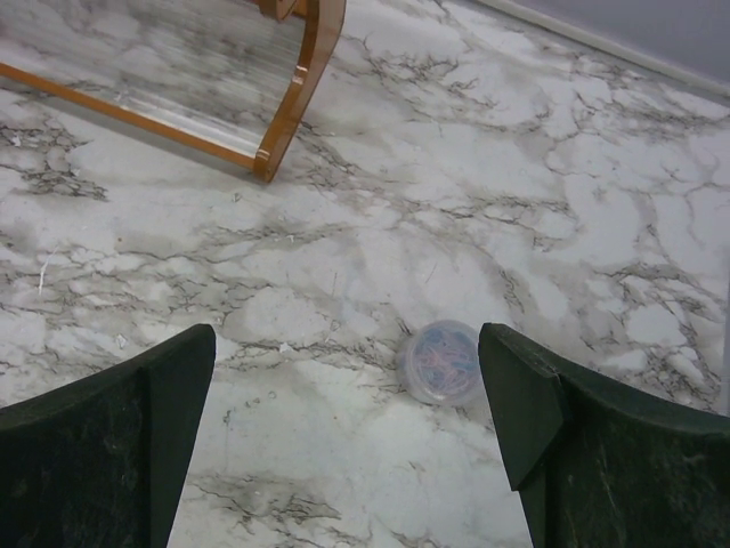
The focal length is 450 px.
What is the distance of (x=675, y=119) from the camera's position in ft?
1.54

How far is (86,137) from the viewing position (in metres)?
0.38

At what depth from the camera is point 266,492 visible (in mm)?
324

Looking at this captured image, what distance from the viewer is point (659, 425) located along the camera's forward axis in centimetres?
6.4

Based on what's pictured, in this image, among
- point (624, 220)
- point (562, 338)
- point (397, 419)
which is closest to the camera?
point (397, 419)

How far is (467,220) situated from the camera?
403 mm

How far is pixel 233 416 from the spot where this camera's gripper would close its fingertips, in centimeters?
22.5

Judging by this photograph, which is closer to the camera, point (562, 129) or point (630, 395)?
point (630, 395)

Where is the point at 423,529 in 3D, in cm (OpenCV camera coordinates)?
(4.2, 18.8, 33.2)

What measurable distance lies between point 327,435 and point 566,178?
12.65 inches

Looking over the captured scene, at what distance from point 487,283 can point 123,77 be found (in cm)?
36.9

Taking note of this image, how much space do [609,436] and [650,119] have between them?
50.6cm

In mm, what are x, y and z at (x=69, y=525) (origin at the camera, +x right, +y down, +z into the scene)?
(-50, 42, 75)

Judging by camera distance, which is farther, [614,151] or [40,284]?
[614,151]

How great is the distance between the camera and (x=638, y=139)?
455 mm

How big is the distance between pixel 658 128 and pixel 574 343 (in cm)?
25.7

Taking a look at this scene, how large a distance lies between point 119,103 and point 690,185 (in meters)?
0.55

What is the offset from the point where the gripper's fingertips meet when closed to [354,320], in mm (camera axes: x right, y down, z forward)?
(-4, 18, 217)

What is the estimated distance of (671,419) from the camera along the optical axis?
2.69 inches

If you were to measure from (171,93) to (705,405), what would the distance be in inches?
21.47

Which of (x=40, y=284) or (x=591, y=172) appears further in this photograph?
(x=591, y=172)

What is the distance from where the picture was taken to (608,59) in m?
0.48

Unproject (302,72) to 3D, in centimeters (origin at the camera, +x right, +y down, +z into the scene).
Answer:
(-5.2, -16.6, 36.4)

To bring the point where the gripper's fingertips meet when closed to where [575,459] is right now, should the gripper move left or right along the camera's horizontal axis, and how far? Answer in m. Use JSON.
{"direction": "right", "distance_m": 0.046}

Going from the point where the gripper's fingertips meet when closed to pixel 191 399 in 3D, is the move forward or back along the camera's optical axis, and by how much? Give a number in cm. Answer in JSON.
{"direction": "back", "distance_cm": 2.2}

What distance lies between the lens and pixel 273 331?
35.5cm

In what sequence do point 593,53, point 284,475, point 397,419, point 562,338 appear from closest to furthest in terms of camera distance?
point 284,475 < point 397,419 < point 562,338 < point 593,53
